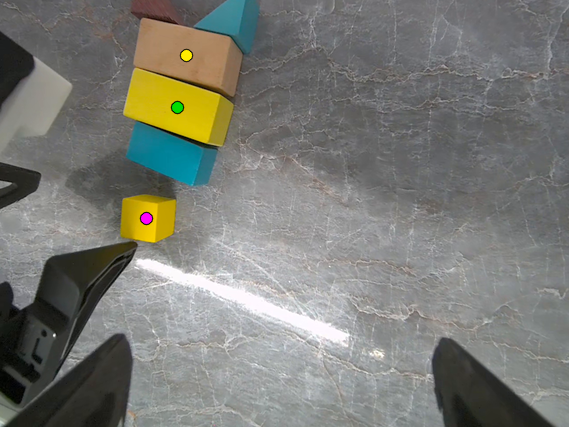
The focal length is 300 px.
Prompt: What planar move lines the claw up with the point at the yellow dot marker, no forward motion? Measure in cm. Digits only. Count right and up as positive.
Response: -5.9, 7.2

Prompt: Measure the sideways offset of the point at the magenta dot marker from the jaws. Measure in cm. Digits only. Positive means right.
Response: -9.0

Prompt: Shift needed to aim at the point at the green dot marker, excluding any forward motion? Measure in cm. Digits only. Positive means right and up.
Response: -6.5, 4.5

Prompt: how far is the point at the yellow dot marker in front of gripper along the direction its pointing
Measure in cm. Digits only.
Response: 13.8

